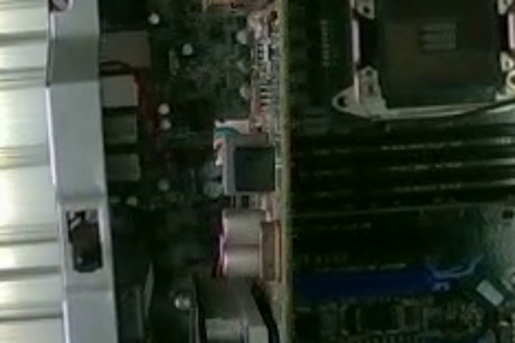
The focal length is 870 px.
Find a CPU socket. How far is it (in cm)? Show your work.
Position in the image: (432, 45)
Edges: (352, 42), (510, 33)
Apparent size = sqrt((510 - 352)**2 + (42 - 33)**2) = 158 px
Physical size ~ 7.6 cm
Depth = focal length * physical size / apparent size = 870 * 7.6 / 158 = 41.8 cm
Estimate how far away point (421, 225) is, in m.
0.420
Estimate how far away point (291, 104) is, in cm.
41.7
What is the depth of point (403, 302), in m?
0.423
